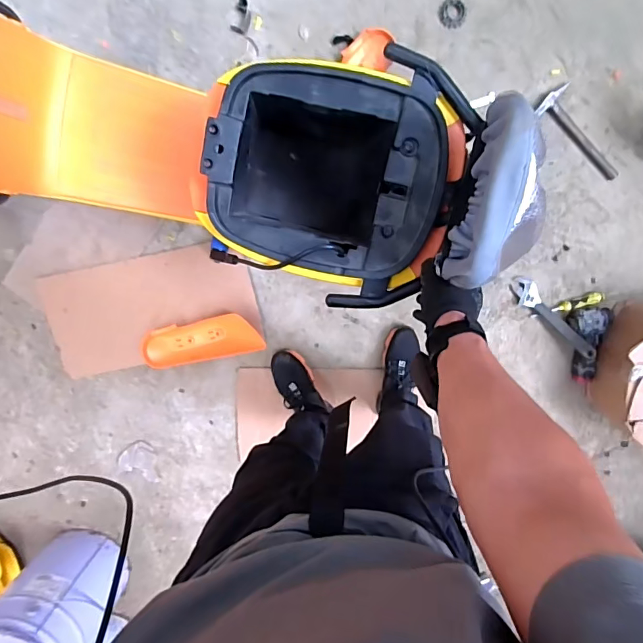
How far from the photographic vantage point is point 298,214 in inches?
33.04

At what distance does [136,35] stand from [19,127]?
17.94 inches

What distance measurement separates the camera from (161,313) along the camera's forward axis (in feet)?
4.059

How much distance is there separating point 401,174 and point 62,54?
0.702 meters

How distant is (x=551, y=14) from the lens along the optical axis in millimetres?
1062

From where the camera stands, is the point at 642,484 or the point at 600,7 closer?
the point at 600,7

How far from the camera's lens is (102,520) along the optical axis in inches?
53.66

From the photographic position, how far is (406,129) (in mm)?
554

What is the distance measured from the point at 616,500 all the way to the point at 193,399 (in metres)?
1.334

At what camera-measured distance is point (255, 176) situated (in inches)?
32.41

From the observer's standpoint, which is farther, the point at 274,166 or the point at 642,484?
the point at 642,484

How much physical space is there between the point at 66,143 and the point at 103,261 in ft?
1.359

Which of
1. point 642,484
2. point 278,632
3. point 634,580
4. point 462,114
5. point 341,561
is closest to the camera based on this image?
point 634,580

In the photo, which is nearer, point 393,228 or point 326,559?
point 326,559

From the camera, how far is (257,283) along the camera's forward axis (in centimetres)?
121.3

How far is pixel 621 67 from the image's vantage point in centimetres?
108.5

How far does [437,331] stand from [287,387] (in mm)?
767

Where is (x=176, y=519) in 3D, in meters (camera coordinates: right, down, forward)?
(-0.427, 0.584, 1.336)

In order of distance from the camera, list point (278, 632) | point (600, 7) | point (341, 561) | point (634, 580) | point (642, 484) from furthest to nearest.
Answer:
point (642, 484) → point (600, 7) → point (341, 561) → point (278, 632) → point (634, 580)

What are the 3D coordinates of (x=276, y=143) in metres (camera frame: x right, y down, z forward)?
(-0.082, -0.327, 0.813)

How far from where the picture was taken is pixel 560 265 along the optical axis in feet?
3.887

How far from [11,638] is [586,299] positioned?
167.2cm

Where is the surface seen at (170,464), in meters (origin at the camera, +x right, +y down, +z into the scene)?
(-0.438, 0.417, 1.321)
